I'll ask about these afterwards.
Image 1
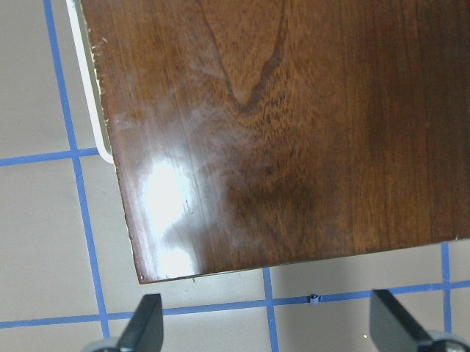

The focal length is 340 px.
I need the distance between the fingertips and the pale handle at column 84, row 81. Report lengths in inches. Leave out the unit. 9.5
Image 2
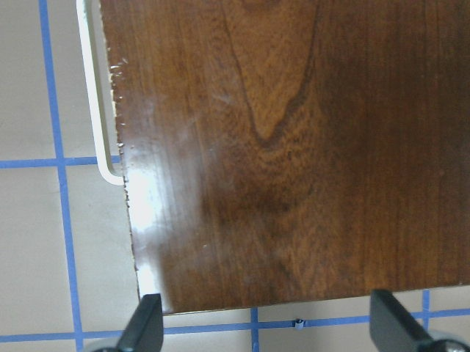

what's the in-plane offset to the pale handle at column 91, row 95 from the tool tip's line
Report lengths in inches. left by 5.2 and up by 4.3
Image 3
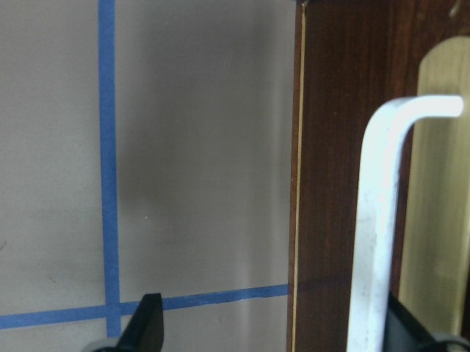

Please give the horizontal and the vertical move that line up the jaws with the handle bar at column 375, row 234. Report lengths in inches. right by 1.5 and up by 1.6
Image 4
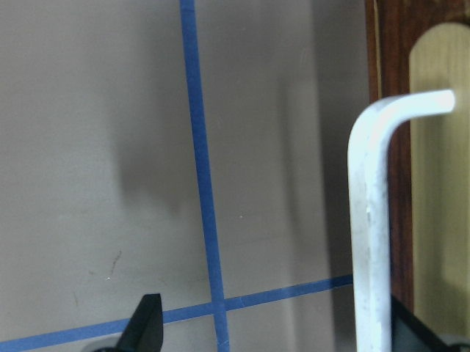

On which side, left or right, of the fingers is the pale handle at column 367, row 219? right
